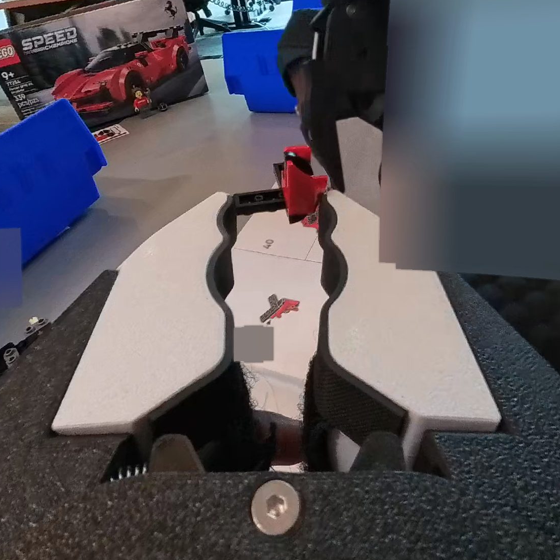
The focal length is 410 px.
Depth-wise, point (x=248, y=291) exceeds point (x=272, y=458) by 7.9 cm.
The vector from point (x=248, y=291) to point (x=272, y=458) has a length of 10.9 cm.
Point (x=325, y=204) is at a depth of 11.6 cm.
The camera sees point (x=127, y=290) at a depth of 8.9 cm.
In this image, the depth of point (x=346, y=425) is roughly 8.0 cm.
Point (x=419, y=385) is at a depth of 7.1 cm.
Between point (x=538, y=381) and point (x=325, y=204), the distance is 6.6 cm.
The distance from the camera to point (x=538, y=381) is 7.2 cm.
